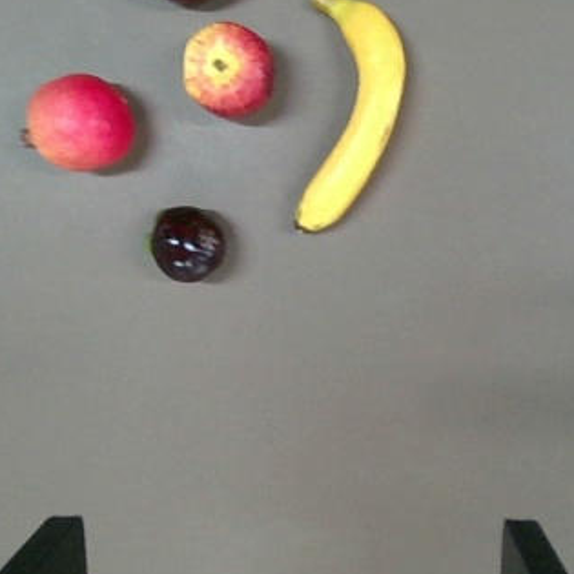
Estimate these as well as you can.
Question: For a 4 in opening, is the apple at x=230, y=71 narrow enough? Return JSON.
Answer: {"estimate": true}

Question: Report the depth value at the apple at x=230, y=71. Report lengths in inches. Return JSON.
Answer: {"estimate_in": 20.4}

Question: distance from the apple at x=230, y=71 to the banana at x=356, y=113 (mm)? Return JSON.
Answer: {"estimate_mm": 101}

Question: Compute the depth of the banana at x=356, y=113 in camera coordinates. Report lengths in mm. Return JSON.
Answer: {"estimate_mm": 549}

